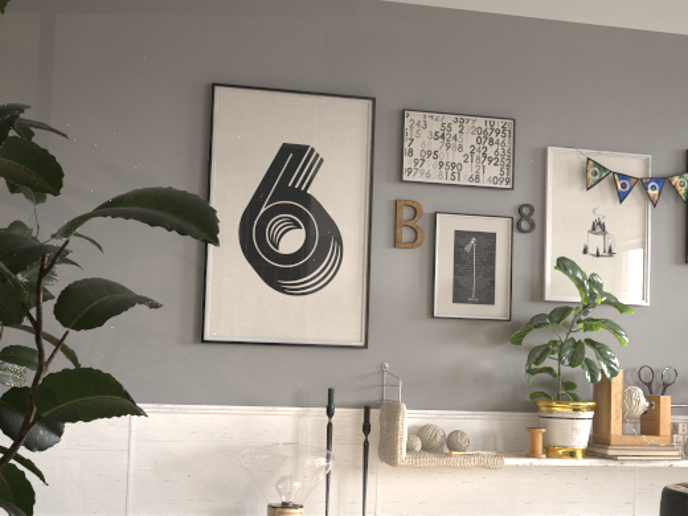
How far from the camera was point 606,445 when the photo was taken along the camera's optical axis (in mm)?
5670

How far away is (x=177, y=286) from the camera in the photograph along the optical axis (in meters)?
5.50

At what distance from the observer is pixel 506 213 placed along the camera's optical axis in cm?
593

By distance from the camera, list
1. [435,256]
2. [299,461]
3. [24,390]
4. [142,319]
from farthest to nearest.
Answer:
[435,256] > [142,319] > [299,461] > [24,390]

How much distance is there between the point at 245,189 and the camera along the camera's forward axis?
5588 millimetres

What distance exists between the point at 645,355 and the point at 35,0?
137 inches

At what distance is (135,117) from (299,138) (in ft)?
2.57

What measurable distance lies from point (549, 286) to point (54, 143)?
2523 millimetres

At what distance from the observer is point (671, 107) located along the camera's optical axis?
6.20 m

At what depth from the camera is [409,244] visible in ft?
18.9

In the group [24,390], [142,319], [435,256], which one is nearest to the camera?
[24,390]

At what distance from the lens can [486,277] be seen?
19.2 ft

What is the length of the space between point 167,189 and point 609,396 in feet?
14.5

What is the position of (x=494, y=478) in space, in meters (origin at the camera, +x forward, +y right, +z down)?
(5.80, 0.75, 1.10)

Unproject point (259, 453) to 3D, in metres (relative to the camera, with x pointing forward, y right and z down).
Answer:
(5.14, -0.37, 0.86)

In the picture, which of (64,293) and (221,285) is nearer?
(64,293)

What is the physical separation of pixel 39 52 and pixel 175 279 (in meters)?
1.22

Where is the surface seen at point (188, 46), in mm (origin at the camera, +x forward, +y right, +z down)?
(5600, -741, -1006)

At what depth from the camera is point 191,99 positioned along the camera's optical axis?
220 inches

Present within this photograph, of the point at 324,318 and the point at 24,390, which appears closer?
the point at 24,390

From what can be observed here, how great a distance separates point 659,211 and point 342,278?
177 centimetres

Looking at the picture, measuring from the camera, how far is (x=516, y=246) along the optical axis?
19.4 feet
